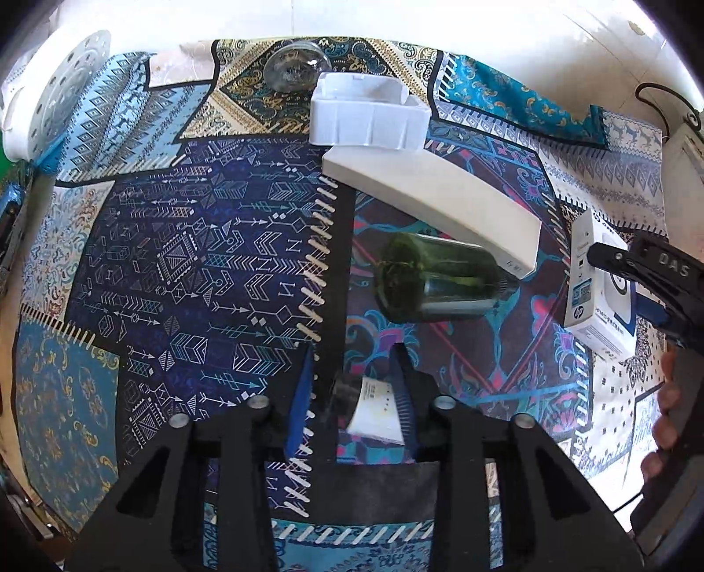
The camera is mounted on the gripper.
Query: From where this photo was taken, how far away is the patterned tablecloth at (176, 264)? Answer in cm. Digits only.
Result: 14.0
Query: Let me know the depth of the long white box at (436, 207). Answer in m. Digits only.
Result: 0.151
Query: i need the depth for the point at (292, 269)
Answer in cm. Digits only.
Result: 14.7
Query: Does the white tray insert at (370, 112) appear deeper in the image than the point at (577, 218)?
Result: no
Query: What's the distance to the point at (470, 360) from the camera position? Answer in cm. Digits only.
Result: 13.8
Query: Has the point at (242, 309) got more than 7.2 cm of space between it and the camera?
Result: yes
